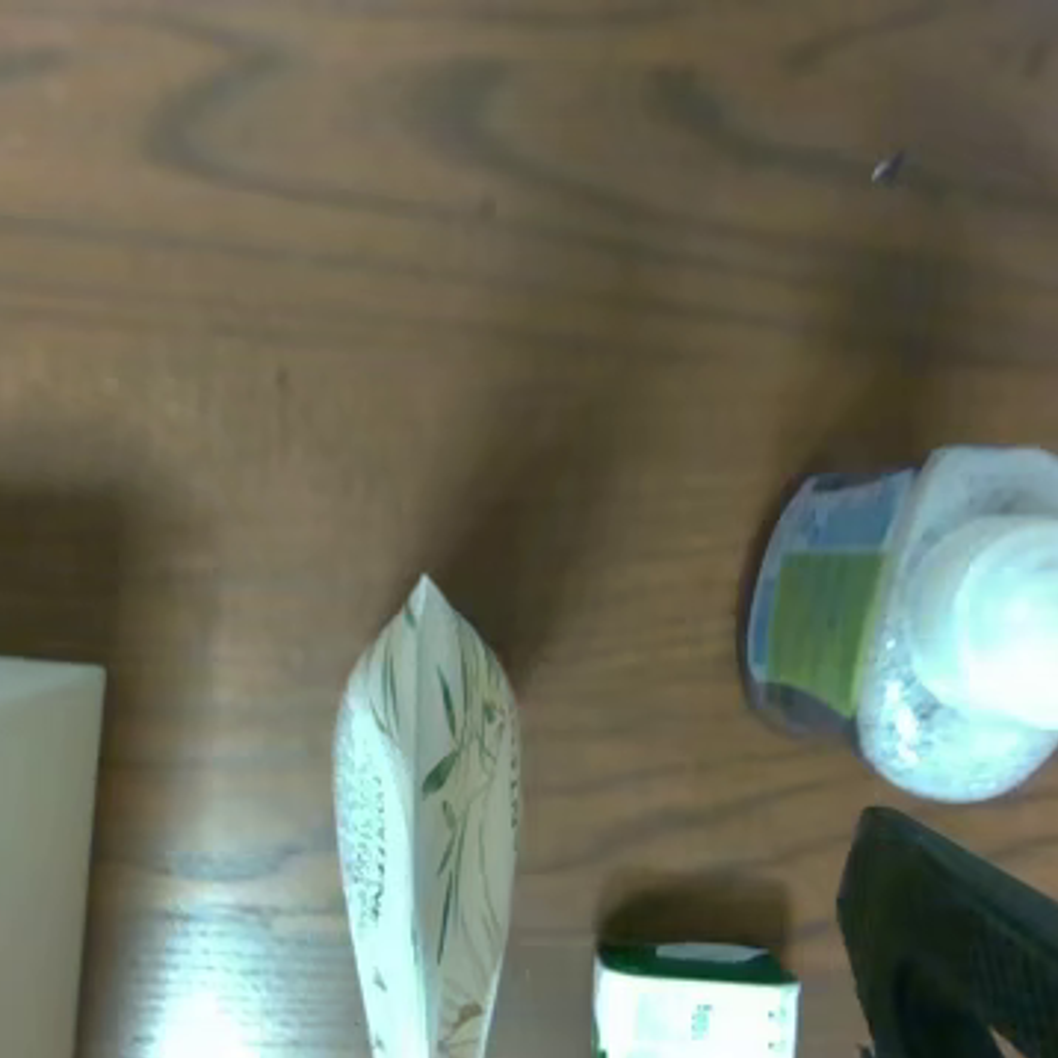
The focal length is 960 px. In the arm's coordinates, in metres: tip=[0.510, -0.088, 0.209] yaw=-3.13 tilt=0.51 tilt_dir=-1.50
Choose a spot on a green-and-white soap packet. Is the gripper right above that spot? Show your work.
Green-and-white soap packet: at (693, 1000)
Spot straight below the gripper: (417, 691)
Error right in the picture ≈ 0.080 m
Error up in the picture ≈ -0.085 m
Picture right, in the arm's axes = (cos(yaw), sin(yaw)) = (cos(-3.13), sin(-3.13)) = (-1.000, -0.012)
Picture up, in the arm's axes = (-sin(yaw), cos(yaw)) = (0.012, -1.000)
Move = error right × picture right + error up × picture up = 0.080 × (-1.000, -0.012) + (-0.085) × (0.012, -1.000) = (-0.081, 0.084) m
New position = tip + move = (0.510, -0.088) + (-0.081, 0.084) = (0.429, -0.004) m
Distance to move = √((-0.081)² + 0.084²) = 0.117 m
Lined up (within 0.02 m)? 0.117 ≥ 0.02, so no
